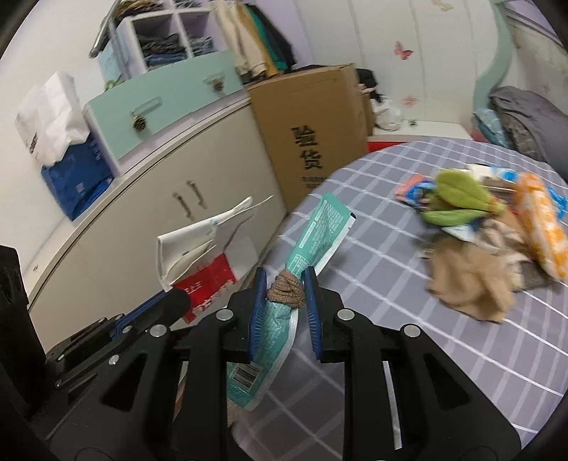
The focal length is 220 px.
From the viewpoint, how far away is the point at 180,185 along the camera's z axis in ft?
2.206

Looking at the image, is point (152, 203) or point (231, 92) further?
point (231, 92)

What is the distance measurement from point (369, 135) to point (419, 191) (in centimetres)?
108.0

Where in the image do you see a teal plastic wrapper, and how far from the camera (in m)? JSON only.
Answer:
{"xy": [319, 227], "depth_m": 0.140}

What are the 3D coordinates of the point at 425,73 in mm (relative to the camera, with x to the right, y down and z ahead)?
(903, -929, 947)

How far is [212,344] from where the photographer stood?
6.1 centimetres

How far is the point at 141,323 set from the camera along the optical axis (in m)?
0.094

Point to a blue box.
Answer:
(77,184)

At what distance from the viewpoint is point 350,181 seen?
29.2cm

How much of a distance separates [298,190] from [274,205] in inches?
6.20

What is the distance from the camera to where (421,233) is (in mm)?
191

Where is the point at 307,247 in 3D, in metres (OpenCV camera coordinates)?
(0.014, 0.018, 0.134)

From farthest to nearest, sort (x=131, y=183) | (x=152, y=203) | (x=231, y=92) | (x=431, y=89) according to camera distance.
(x=431, y=89) → (x=231, y=92) → (x=152, y=203) → (x=131, y=183)

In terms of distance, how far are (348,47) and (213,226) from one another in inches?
59.67

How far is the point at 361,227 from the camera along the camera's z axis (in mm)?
223

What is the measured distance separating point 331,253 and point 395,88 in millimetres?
1495

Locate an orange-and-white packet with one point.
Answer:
[539,227]

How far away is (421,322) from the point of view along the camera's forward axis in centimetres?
12.9

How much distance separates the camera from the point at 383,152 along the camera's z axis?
1.091 ft

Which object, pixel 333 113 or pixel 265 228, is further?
pixel 265 228
